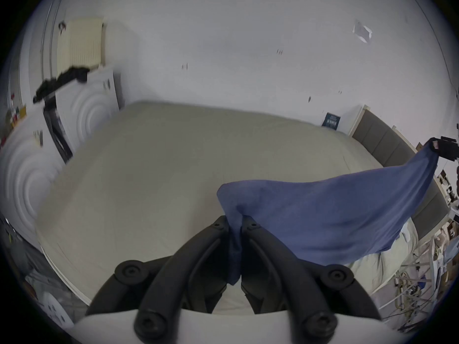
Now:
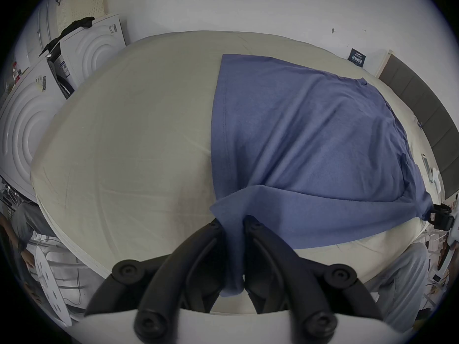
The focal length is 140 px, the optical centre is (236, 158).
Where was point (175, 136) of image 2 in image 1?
hidden
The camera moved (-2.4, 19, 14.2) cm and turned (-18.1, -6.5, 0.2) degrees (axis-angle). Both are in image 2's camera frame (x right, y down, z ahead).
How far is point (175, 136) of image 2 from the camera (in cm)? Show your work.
Same point in image 1: hidden, so can't triangulate
Estimated depth ~ 17.8 cm
